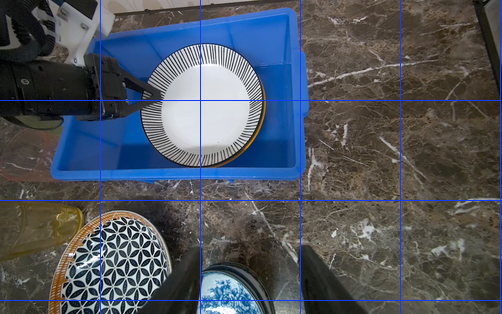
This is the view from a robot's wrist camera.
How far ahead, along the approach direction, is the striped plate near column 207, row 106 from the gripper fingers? about 0.269 m
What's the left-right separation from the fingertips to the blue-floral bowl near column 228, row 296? 0.028 m to the left
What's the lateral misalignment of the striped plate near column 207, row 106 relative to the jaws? 0.078 m to the left
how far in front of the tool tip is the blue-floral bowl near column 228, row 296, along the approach about 0.064 m
